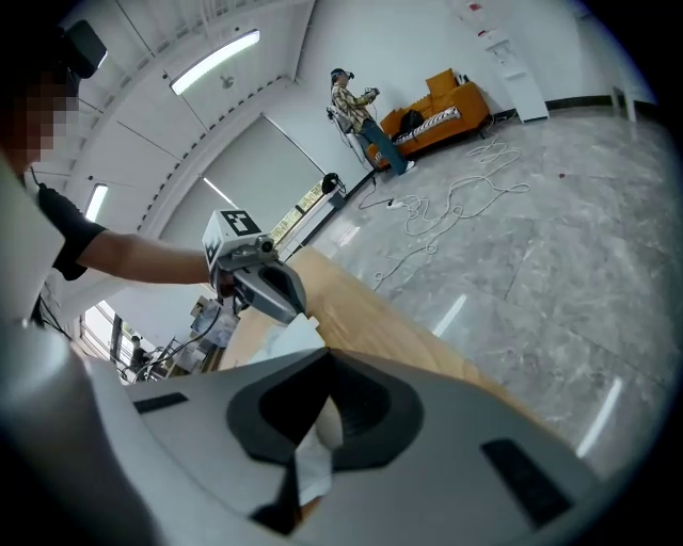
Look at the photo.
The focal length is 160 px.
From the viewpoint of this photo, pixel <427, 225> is 35.4 in away.
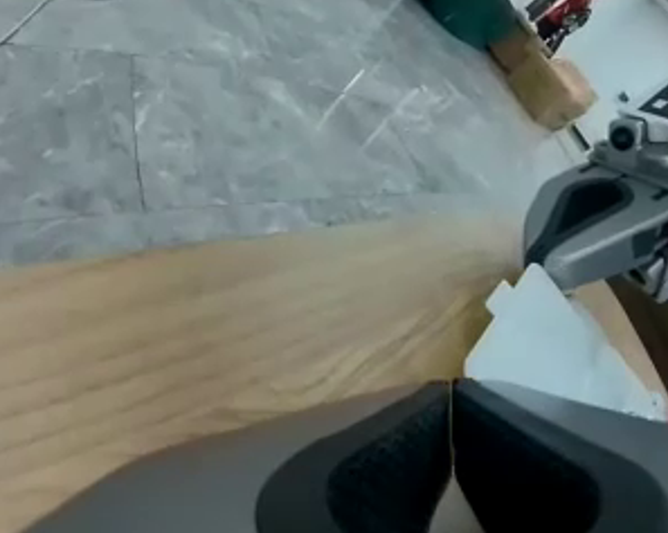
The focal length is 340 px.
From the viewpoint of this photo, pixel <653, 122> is 5.7 in away.
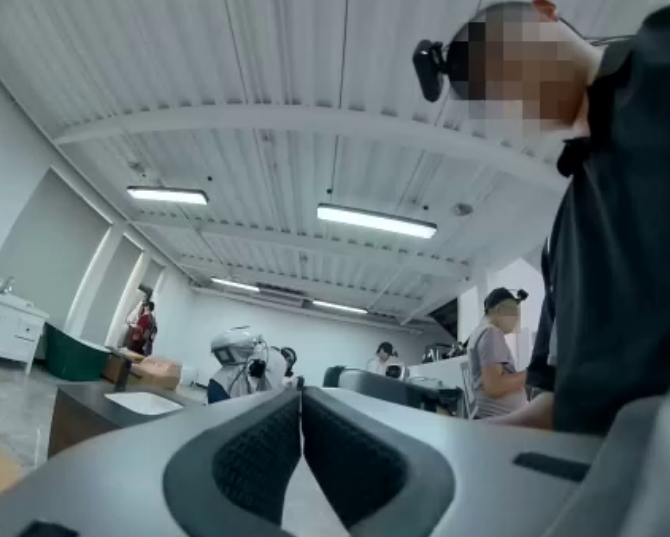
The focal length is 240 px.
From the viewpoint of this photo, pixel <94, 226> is 108.4 in away.
